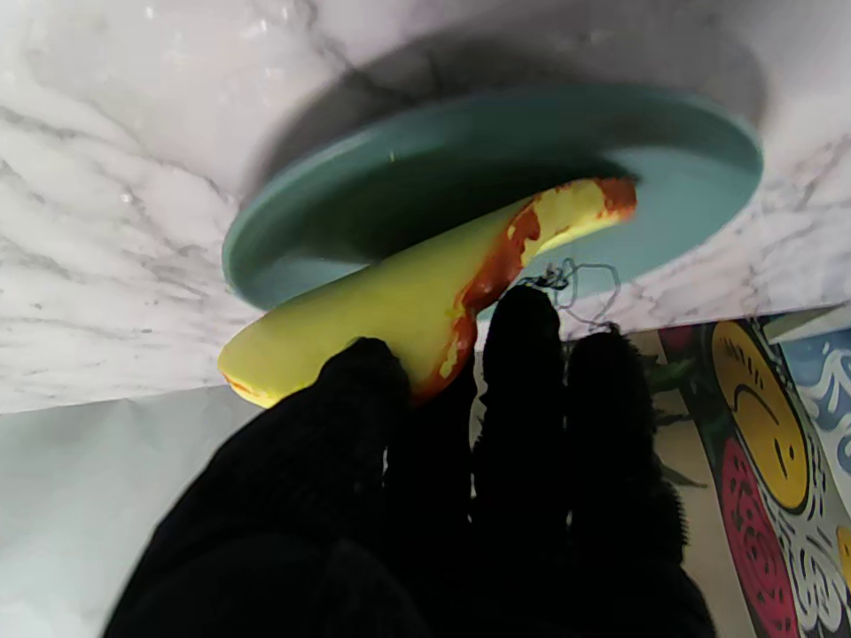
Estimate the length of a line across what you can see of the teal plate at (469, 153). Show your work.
Physical size ~ 14.4 cm
Opposite edges: (244, 210), (761, 170)
Apparent size = sqrt((761 - 244)**2 + (210 - 170)**2) = 519 px
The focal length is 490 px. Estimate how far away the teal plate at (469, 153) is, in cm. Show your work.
Depth = focal length * physical size / apparent size = 490 * 14.4 / 519 = 13.6 cm
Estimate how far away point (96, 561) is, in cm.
71.1
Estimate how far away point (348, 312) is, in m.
0.12
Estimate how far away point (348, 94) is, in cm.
11.8
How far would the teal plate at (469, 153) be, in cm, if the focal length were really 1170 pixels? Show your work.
Depth = focal length * physical size / apparent size = 1170 * 14.4 / 519 = 32.5 cm
